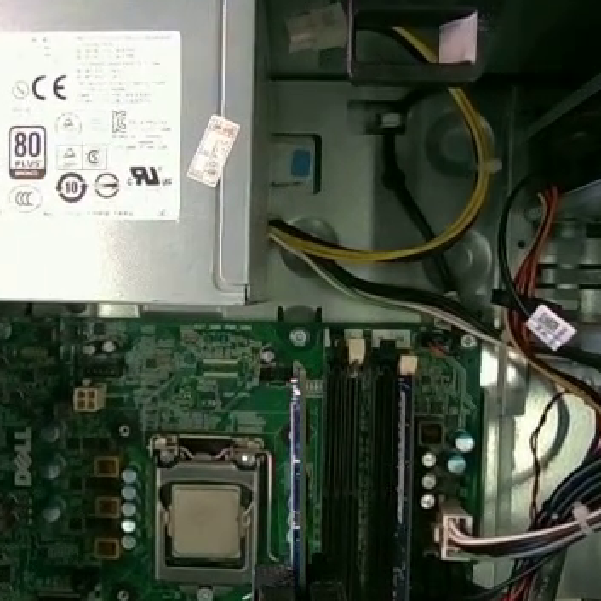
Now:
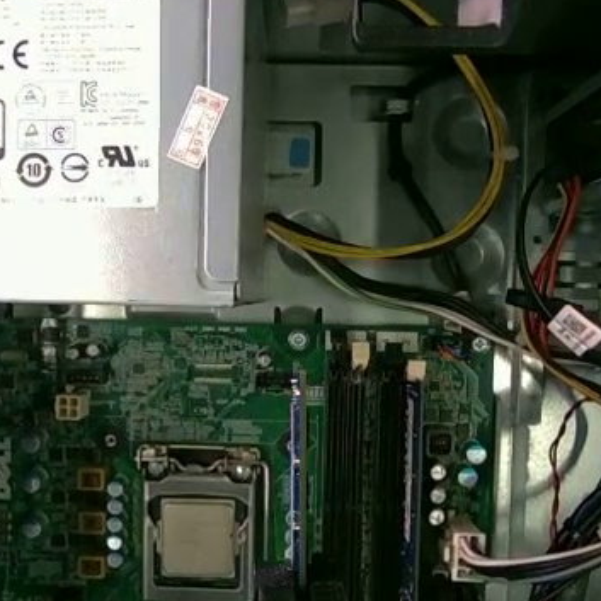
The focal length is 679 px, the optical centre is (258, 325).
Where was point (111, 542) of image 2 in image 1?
[125, 525]
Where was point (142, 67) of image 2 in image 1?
[165, 98]
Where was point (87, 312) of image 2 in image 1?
[102, 311]
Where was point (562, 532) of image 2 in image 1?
[541, 512]
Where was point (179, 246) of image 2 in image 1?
[197, 253]
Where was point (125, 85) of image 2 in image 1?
[150, 115]
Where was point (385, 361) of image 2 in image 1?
[379, 357]
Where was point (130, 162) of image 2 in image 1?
[155, 181]
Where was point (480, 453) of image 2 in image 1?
[469, 442]
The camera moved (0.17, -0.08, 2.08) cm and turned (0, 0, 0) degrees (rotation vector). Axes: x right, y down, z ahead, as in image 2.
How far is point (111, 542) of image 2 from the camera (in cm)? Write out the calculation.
Match in image 1: (125, 525)
Lens distortion: small
With the camera's turn undone = (125, 525) rotated by (0, 0, 0) degrees = (125, 525)
Disparity in y = 525 − 542 = -17 px
Pixels from centre = 525 − 325 = 200 px
Depth = (focal length × move down − pixels from centre × move ahead) ÷ disparity = (679 × (-0.08) − 200 × 2.08) ÷ (-17) = (-54.32 − 416) ÷ (-17) = -470.32 ÷ (-17) = 27.7 cm
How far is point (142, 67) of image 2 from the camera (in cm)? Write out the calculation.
Match in image 1: (165, 98)
Lens distortion: small
With the camera's turn undone = (165, 98) rotated by (0, 0, 0) degrees = (165, 98)
Disparity in y = 98 − 67 = 31 px
Pixels from centre = 98 − 325 = -227 px
Depth = (focal length × move down − pixels from centre × move ahead) ÷ disparity = (679 × (-0.08) − (-227) × 2.08) ÷ 31 = (-54.32 − (-472.16)) ÷ 31 = 417.84 ÷ 31 = 13.5 cm
